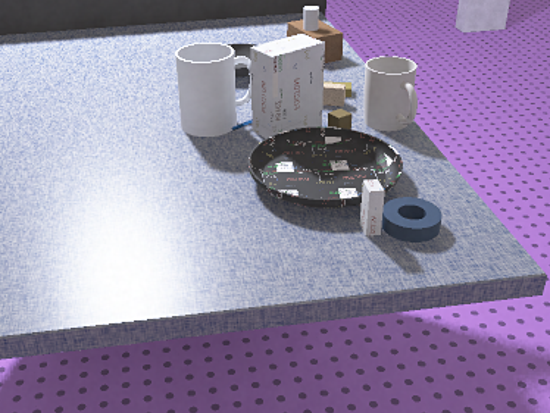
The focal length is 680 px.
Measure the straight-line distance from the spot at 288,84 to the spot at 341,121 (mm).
103 mm.
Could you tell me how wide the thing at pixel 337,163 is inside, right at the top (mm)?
192 mm.
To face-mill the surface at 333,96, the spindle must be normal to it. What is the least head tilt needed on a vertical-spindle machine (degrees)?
88 deg.
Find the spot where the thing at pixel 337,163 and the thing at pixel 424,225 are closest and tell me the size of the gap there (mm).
15 mm.
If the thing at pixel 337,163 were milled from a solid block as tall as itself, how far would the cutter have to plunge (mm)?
21 mm.
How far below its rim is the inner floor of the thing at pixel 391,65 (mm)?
87 mm.
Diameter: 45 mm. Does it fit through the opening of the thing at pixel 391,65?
Yes.
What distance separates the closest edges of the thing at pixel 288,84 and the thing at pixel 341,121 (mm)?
10 mm.
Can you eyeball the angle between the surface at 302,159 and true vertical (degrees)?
90 deg.
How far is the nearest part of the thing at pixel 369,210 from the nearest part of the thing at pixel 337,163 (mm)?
16 mm.
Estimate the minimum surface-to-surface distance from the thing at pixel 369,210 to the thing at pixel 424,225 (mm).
6 mm.
